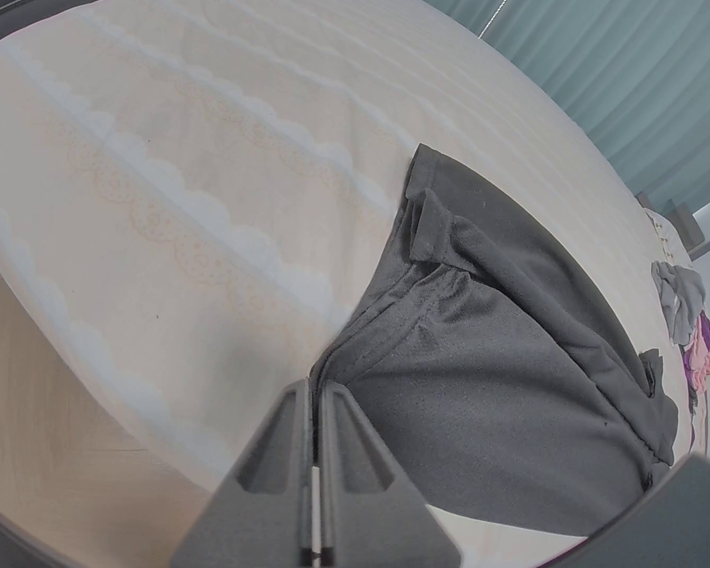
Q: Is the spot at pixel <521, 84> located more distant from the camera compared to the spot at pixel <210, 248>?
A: Yes
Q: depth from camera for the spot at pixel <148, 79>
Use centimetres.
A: It's 11.5 centimeters away.
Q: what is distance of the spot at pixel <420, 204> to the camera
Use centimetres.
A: It's about 15.9 centimeters away.
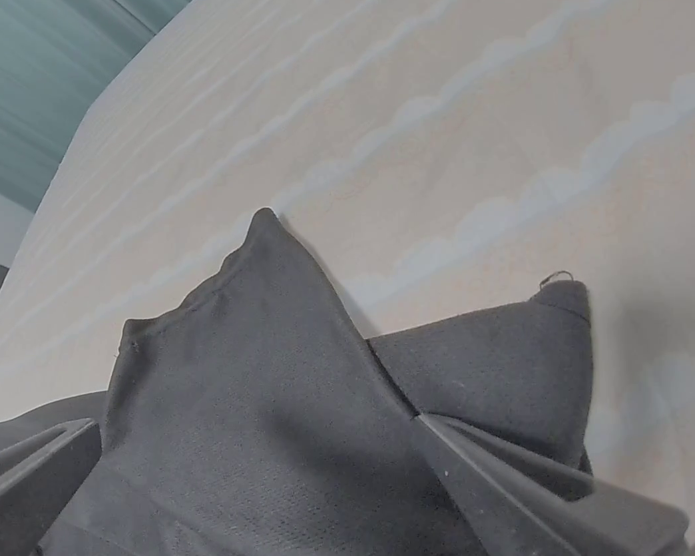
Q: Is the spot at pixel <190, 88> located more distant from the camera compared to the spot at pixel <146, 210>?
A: Yes
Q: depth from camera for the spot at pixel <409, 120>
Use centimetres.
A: It's 17.1 centimeters away.
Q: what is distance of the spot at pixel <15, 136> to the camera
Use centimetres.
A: It's about 125.6 centimeters away.
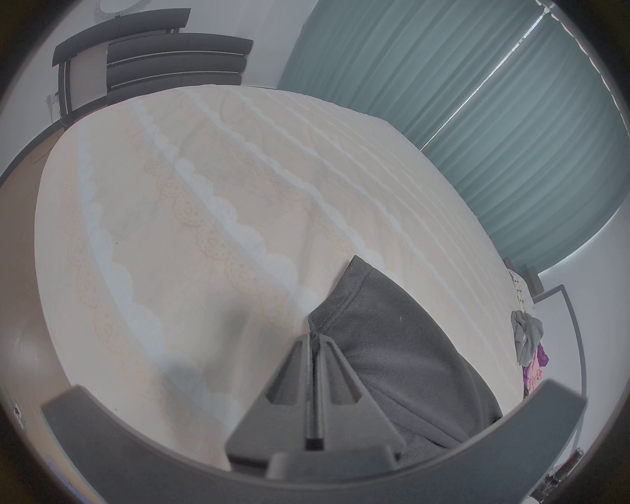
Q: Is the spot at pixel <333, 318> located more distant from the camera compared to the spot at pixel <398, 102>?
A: No
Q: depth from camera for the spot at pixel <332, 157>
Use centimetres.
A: It's 22.5 centimeters away.
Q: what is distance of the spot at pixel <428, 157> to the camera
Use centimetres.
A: It's about 114.3 centimeters away.
